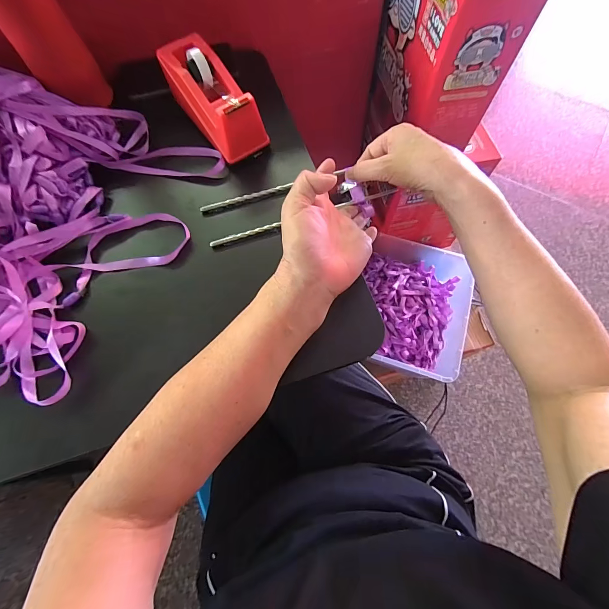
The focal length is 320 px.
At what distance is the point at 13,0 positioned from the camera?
336 millimetres

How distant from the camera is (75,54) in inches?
15.39

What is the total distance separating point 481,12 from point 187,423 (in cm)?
51.6

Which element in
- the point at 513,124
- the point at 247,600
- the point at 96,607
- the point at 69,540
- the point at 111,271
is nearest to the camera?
the point at 96,607

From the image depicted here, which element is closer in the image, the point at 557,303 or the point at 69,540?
the point at 69,540

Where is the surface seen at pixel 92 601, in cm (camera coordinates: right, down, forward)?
(-12.4, 17.4, 19.2)

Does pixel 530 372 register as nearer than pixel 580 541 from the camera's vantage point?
No

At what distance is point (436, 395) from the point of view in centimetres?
102.7

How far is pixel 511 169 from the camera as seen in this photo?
4.621 ft

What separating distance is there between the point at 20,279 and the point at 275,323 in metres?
0.28

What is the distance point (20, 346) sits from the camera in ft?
1.02

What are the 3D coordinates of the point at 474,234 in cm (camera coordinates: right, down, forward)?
(15.7, -6.4, 29.2)

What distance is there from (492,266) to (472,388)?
883 millimetres

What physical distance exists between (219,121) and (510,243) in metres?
0.32

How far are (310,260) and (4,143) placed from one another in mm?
374

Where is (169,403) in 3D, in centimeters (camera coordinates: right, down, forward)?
(-10.1, 7.4, 24.3)

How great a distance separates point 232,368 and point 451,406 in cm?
96.8

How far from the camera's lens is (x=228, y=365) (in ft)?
0.82

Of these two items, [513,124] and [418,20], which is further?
[513,124]

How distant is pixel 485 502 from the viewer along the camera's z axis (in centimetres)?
92.8

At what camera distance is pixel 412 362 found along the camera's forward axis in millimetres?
712

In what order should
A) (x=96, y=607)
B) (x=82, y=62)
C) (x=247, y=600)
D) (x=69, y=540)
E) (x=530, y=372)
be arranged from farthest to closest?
(x=82, y=62)
(x=530, y=372)
(x=247, y=600)
(x=69, y=540)
(x=96, y=607)

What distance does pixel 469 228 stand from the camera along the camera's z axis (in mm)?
293
